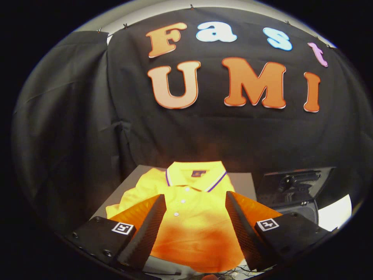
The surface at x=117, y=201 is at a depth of 29.3 centimetres.
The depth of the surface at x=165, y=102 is 70.9 centimetres.
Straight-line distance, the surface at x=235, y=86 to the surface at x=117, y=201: 78.1 centimetres.
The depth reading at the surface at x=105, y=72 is 53.7 centimetres.
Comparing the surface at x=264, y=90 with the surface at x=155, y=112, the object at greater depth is the surface at x=155, y=112.
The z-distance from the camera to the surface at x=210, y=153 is 78.6 centimetres.
